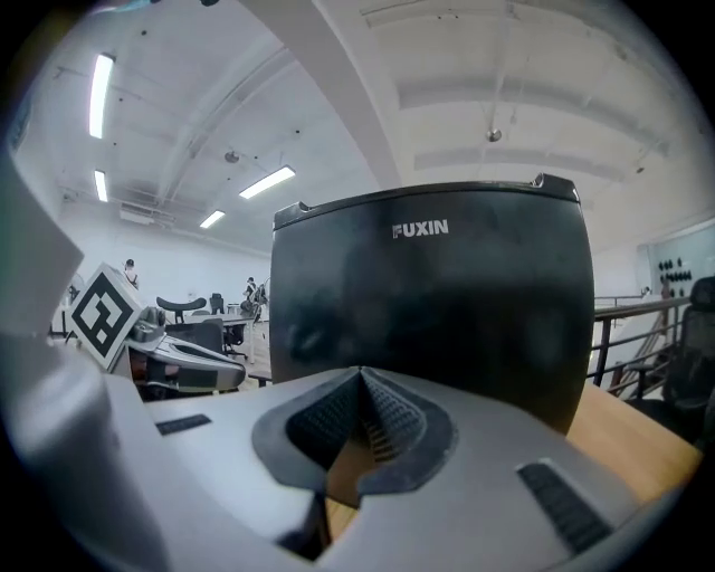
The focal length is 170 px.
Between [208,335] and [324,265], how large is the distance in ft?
4.482

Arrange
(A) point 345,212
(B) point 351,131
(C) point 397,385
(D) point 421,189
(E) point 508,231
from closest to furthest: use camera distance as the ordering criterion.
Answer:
(C) point 397,385
(E) point 508,231
(D) point 421,189
(A) point 345,212
(B) point 351,131

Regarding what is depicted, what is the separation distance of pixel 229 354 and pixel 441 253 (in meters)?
4.070

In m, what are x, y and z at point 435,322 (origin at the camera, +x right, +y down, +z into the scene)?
(0.067, 0.031, 0.142)

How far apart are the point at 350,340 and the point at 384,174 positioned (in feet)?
5.239

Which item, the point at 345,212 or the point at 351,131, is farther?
the point at 351,131

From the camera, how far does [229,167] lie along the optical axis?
2559mm

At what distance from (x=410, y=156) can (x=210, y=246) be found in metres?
6.432

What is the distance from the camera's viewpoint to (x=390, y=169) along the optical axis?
1.262 metres

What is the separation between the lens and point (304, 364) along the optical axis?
0.189 metres

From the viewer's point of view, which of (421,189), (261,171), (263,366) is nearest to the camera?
(421,189)

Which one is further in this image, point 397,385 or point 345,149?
point 345,149

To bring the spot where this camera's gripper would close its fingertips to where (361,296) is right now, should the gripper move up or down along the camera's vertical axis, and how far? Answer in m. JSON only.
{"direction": "up", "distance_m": 0.044}

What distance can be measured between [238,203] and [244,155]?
1.924 meters

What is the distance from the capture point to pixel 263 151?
2394 mm

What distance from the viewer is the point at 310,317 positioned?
190mm

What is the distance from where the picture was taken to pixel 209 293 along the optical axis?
14.440 feet

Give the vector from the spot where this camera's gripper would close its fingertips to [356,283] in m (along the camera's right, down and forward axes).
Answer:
(0.003, -0.057, 0.065)

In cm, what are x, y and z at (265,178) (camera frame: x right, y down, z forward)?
(-148.9, -170.6, 216.4)

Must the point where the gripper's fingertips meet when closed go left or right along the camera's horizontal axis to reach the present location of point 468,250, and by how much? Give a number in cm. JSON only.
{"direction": "right", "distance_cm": 10.6}

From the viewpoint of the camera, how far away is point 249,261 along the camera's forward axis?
565.7 centimetres

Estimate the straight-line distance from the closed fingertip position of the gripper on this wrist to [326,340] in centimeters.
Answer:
8.0

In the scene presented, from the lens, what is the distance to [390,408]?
3.23 inches

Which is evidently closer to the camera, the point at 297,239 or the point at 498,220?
the point at 498,220

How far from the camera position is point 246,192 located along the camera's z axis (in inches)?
95.24

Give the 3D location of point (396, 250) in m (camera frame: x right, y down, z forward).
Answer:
(0.034, -0.035, 0.160)
